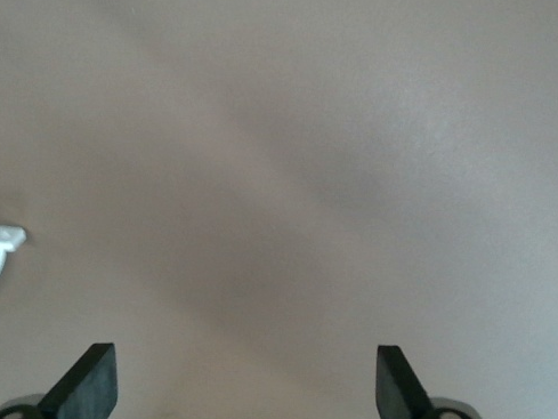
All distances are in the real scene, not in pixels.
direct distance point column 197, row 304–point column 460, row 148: 279 millimetres
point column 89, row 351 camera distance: 143 millimetres
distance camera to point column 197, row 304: 432 millimetres
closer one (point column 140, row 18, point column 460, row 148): point column 140, row 18
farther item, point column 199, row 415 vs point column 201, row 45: point column 199, row 415
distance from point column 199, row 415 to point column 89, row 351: 420 millimetres
